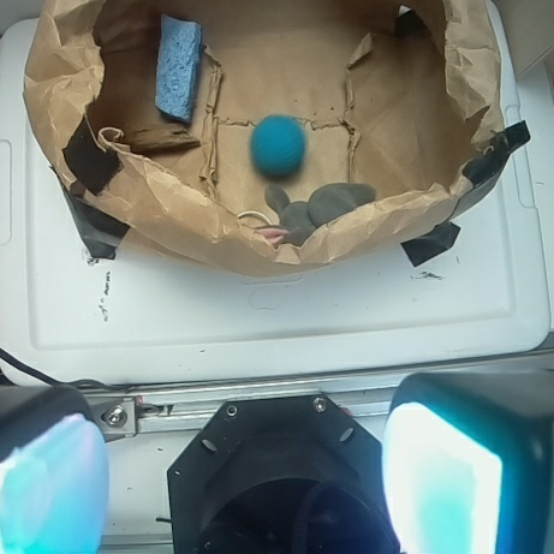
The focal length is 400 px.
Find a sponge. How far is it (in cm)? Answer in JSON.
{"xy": [179, 67], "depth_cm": 27.5}
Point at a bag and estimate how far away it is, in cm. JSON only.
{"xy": [178, 218], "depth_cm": 17.3}
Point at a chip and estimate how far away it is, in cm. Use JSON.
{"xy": [154, 135], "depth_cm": 28.5}
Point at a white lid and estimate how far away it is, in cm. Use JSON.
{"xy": [226, 315], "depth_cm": 29.1}
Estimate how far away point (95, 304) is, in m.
0.295
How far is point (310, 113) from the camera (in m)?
0.303
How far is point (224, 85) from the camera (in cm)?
30.4
